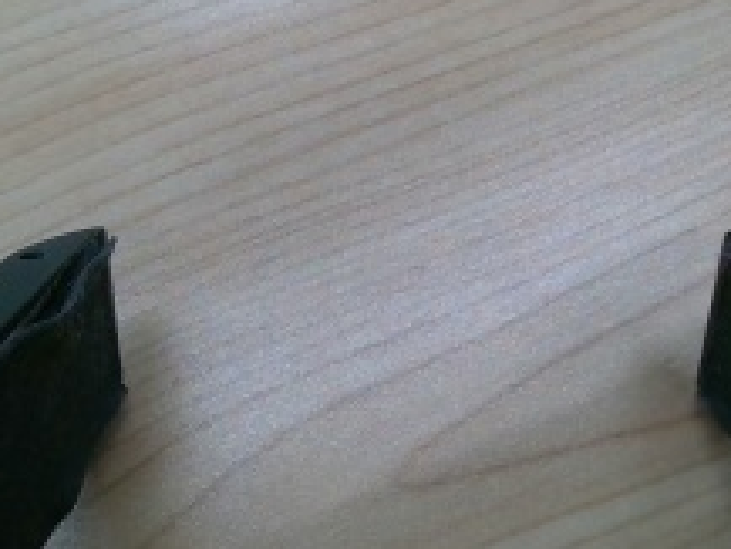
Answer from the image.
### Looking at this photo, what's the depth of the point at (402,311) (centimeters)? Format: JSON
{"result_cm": 11.1}

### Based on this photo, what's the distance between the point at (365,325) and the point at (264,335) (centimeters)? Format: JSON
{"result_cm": 1.5}

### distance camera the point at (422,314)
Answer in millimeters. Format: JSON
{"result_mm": 111}

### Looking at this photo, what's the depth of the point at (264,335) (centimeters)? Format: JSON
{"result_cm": 10.9}

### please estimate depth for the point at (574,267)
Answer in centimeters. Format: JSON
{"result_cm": 11.5}

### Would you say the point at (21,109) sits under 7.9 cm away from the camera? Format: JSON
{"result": false}

